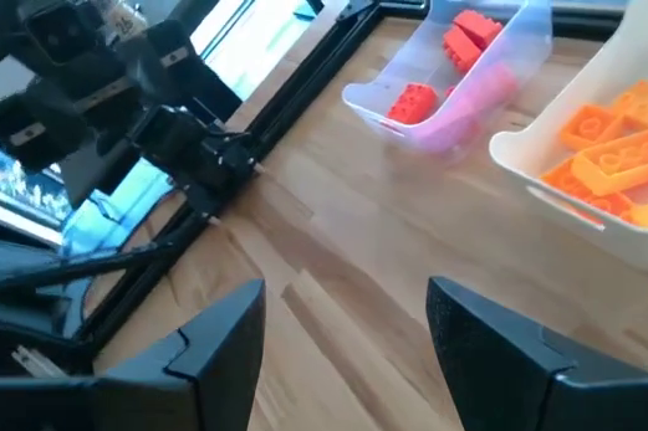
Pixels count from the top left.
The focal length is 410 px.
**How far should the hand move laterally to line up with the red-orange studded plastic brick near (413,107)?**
Right: 104 mm

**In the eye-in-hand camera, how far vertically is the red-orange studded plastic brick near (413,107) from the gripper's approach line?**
Up: 19 mm

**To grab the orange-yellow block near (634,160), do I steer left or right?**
Right

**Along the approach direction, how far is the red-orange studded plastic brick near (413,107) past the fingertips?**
383 mm

